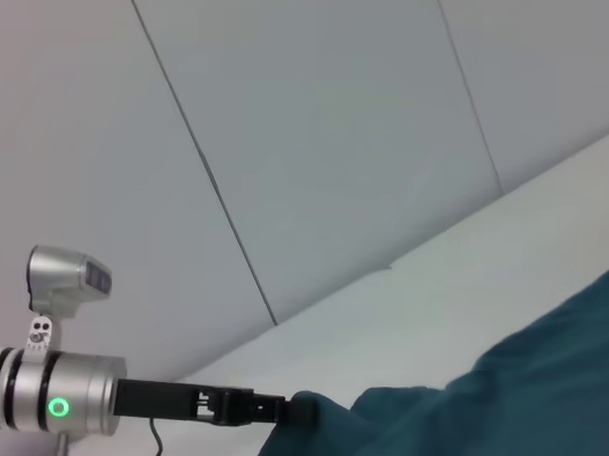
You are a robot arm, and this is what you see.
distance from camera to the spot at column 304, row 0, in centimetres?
Close to 83.8 cm.

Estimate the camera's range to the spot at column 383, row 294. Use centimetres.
Its depth is about 81.3 cm.

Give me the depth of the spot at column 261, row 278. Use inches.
About 34.1 in from the camera.

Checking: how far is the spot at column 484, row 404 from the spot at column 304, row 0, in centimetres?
Best guess: 53.5 cm.

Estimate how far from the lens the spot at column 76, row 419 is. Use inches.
The spot at column 76, row 419 sits about 18.8 in away.

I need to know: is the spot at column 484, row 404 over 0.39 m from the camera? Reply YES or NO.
YES

